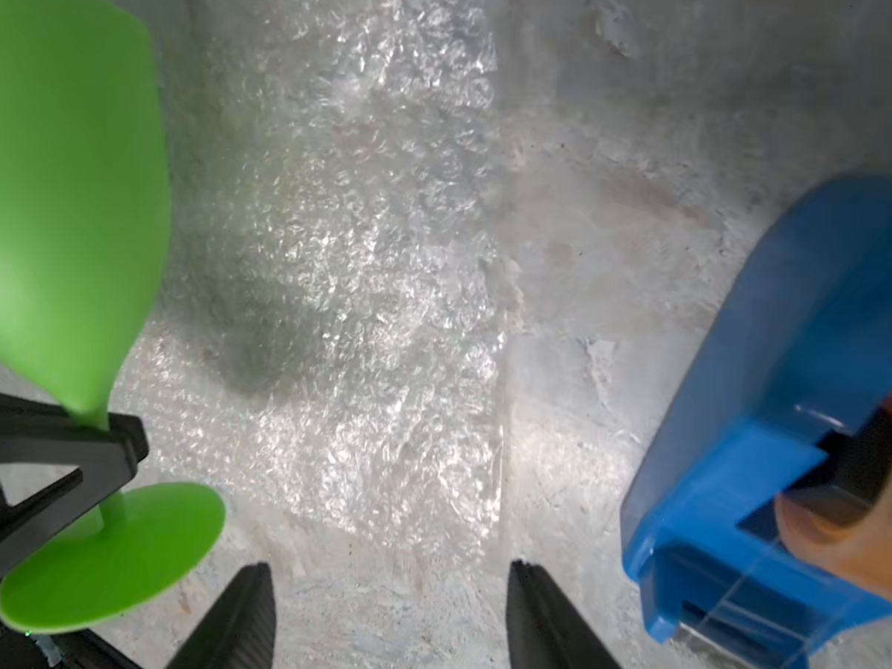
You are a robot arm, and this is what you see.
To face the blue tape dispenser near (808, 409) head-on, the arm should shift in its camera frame up.
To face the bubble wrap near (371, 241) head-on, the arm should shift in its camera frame up.
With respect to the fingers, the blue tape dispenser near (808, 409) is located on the right.
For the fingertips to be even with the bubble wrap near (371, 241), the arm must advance 5 inches.
